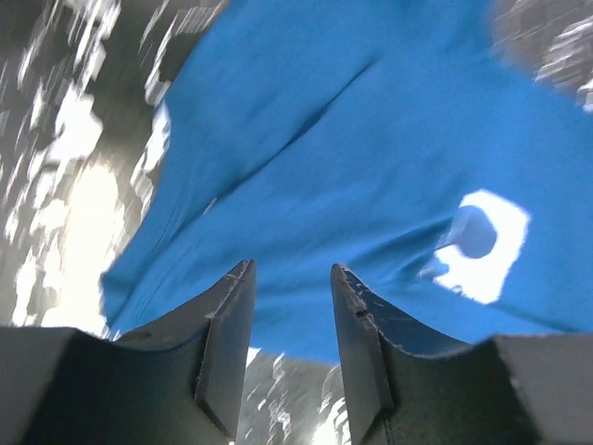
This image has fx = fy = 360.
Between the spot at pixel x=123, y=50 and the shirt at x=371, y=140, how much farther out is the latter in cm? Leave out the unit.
6.1
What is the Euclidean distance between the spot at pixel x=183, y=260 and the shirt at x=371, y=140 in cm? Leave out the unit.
18.4
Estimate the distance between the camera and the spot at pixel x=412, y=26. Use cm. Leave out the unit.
30.7
